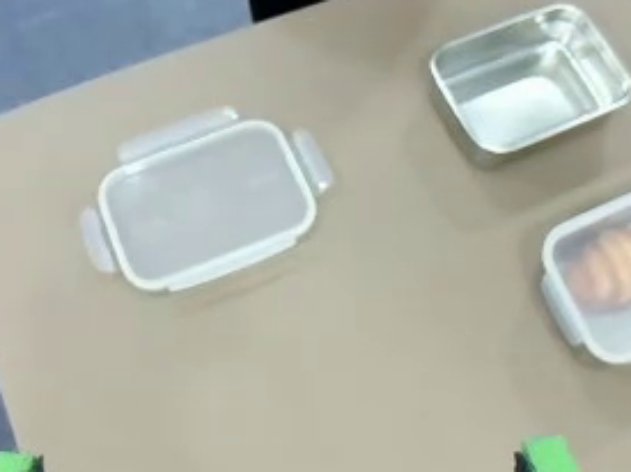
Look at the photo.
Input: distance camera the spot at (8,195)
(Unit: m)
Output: About 0.77m from the camera.
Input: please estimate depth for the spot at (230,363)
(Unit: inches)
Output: That's 28in.
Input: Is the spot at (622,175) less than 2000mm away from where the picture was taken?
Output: Yes
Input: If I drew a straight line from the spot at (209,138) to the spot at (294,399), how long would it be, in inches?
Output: I get 10in.
